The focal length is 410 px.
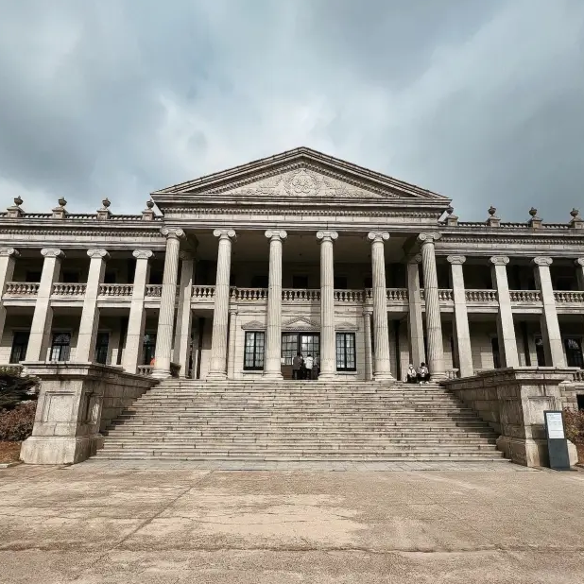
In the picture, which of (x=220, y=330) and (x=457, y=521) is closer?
(x=457, y=521)

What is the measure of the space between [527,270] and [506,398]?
64.4 ft

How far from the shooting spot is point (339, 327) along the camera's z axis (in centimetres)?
2598

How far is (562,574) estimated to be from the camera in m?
3.99

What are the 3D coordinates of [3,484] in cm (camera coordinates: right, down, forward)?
(-587, 391, 829)

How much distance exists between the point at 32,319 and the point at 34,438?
1957 centimetres

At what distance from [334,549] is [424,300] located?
21578 mm

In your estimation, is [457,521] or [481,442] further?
[481,442]

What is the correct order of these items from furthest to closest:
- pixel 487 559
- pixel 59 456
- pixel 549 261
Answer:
pixel 549 261
pixel 59 456
pixel 487 559

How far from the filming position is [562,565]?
165 inches

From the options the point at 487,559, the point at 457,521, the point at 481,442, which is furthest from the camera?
the point at 481,442

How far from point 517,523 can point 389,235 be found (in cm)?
1972

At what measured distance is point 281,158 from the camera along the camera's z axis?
24.4 meters

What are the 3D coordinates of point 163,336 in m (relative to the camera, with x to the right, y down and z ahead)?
(-6.89, 2.42, 21.91)

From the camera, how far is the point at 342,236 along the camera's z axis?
24782 millimetres

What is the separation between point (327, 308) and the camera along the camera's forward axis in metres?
22.7

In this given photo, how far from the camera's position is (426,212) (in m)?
24.0

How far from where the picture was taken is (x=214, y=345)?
21945 millimetres

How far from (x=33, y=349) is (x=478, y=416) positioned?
2553 centimetres

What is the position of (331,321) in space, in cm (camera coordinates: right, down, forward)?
(217, 164, 2247)

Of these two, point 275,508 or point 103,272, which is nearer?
point 275,508

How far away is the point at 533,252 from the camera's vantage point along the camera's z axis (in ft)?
89.0

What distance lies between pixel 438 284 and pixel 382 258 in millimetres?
8118
